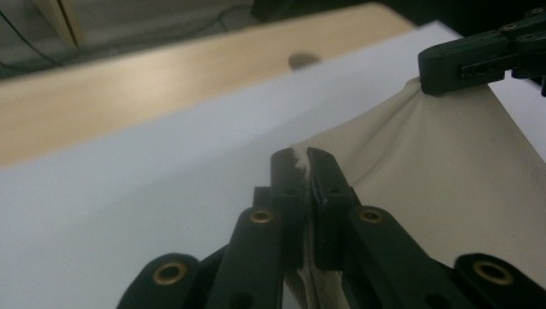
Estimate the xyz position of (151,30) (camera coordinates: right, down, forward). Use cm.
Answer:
(-59.1, -60.4, 134.7)

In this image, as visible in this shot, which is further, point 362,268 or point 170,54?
point 170,54

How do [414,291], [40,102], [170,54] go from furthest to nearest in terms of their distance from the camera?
1. [170,54]
2. [40,102]
3. [414,291]

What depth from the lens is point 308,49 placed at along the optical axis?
341 millimetres

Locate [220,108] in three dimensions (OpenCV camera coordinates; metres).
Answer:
(-0.041, -0.036, 0.220)

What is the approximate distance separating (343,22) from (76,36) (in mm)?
1224

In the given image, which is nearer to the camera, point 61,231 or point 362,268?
point 362,268

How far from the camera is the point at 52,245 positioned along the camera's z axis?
14.0cm

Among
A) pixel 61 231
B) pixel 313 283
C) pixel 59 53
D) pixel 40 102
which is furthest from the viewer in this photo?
pixel 59 53

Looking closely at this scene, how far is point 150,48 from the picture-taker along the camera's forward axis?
50.24 inches

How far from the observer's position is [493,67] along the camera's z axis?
16.4cm

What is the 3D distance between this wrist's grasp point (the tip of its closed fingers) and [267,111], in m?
0.125

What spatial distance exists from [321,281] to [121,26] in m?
1.572

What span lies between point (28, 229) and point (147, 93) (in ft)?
0.453

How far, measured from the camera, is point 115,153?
0.177 meters

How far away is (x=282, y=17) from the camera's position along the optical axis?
4.466ft

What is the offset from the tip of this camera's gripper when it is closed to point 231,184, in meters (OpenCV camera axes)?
(-0.037, 0.012, 0.070)

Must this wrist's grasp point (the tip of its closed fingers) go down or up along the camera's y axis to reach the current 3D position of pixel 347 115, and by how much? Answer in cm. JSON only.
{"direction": "up", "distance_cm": 4.3}

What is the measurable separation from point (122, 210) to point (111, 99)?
117 millimetres

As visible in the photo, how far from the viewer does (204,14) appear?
5.029 feet

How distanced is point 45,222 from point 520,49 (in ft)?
0.905

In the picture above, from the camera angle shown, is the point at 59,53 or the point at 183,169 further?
the point at 59,53

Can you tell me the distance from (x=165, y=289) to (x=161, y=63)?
0.853ft

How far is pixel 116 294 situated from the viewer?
0.134m

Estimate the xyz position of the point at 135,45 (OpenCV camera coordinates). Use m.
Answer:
(-0.625, -0.496, 1.263)

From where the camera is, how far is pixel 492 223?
0.174 meters

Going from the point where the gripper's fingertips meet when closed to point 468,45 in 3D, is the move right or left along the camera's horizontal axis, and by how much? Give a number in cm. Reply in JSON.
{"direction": "right", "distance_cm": 10.7}
